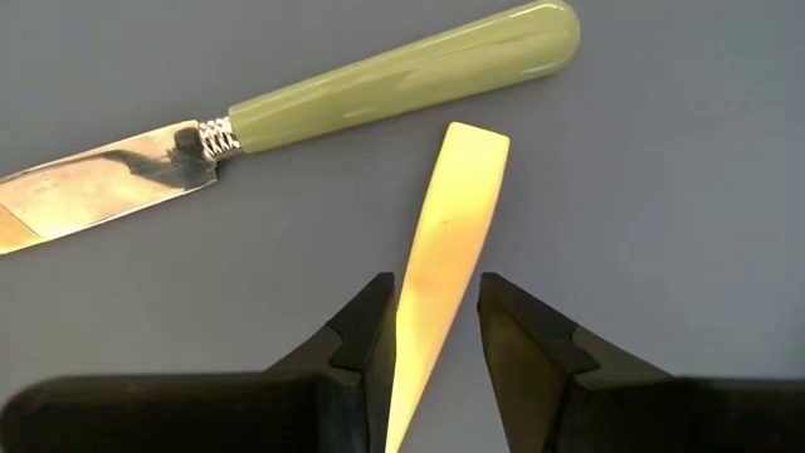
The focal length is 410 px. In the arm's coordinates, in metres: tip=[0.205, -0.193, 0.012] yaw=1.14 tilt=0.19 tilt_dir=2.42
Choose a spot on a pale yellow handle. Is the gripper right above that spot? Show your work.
Pale yellow handle: at (448, 215)
Spot straight below the gripper: (434, 280)
Error right in the image ≈ 0.003 m
Error up in the image ≈ 0.019 m
Image right, in the arm's axes = (cos(yaw), sin(yaw)) = (cos(1.14), sin(1.14)) = (0.418, 0.909)
Image up, in the arm's axes = (-sin(yaw), cos(yaw)) = (-0.909, 0.418)
Move = error right × image right + error up × image up = 0.003 × (0.418, 0.909) + 0.019 × (-0.909, 0.418) = (-0.016, 0.011) m
Target = tip + move = (0.205, -0.193) + (-0.016, 0.011) = (0.189, -0.182) m
Length of the move = √((-0.016)² + 0.011²) = 0.019 m
Lined up (within 0.02 m)? 0.019 < 0.02, so yes
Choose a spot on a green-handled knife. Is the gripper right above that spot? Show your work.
Green-handled knife: at (376, 93)
Spot straight below the gripper: (434, 280)
Error right in the image ≈ -0.017 m
Error up in the image ≈ 0.053 m
Image right, in the arm's axes = (cos(yaw), sin(yaw)) = (cos(1.14), sin(1.14)) = (0.418, 0.909)
Image up, in the arm's axes = (-sin(yaw), cos(yaw)) = (-0.909, 0.418)
Move = error right × image right + error up × image up = -0.017 × (0.418, 0.909) + 0.053 × (-0.909, 0.418) = (-0.055, 0.007) m
Target = tip + move = (0.205, -0.193) + (-0.055, 0.007) = (0.150, -0.186) m
Length of the move = √((-0.055)² + 0.007²) = 0.055 m
Lined up (within 0.02 m)? 0.055 ≥ 0.02, so no
